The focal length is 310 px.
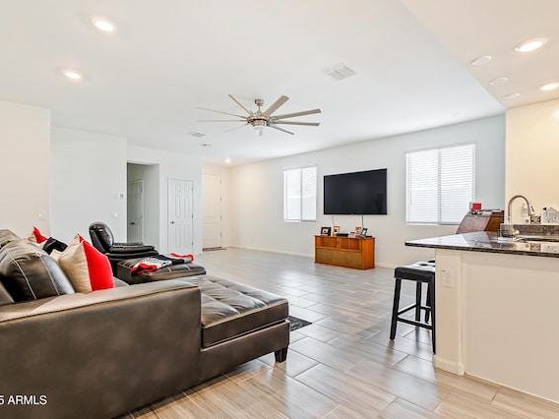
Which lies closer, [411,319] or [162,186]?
[411,319]

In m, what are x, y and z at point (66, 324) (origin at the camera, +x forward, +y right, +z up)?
(1.48, -0.98, -0.53)

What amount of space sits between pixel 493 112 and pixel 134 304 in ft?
17.7

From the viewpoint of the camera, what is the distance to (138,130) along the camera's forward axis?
5.96 m

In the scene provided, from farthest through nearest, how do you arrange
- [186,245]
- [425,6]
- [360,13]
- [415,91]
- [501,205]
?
[186,245], [501,205], [415,91], [360,13], [425,6]

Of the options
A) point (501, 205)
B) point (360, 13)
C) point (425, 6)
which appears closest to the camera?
point (425, 6)

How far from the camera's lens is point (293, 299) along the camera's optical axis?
406cm

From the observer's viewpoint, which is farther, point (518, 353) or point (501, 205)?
point (501, 205)

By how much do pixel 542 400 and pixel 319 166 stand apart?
6.33 m

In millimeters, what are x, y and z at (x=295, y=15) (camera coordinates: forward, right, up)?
(2383, 127, 1490)

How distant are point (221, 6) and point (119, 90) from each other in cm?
233

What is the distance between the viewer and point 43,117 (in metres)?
4.83

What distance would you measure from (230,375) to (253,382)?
19 centimetres

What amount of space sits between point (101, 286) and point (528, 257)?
2.65 m

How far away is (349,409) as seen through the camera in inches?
69.9

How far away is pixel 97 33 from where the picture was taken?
107 inches

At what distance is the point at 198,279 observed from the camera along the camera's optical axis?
3020 mm

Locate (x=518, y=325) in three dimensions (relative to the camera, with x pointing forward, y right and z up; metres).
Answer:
(1.91, 1.51, -0.73)

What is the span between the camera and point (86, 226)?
20.2 ft

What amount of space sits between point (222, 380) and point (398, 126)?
4923 millimetres

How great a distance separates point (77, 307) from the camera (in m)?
1.52

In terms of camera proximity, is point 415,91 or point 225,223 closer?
point 415,91

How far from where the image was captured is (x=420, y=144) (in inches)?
227
